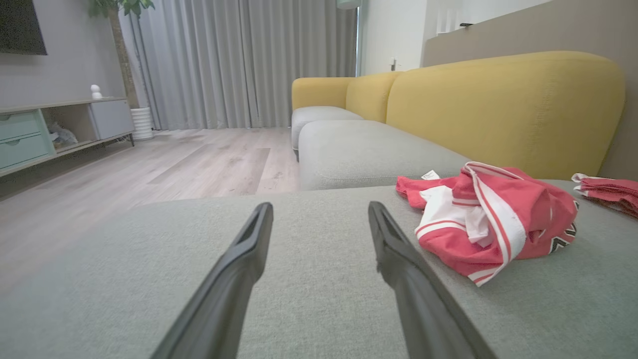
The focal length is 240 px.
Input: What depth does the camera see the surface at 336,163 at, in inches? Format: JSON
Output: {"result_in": 29.5}
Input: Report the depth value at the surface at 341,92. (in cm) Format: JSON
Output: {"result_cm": 274.5}
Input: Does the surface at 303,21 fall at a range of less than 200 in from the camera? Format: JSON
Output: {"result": true}
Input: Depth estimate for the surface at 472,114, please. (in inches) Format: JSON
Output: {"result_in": 34.1}
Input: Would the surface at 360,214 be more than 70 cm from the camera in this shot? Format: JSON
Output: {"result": false}
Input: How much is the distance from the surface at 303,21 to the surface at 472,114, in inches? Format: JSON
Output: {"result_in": 124.9}
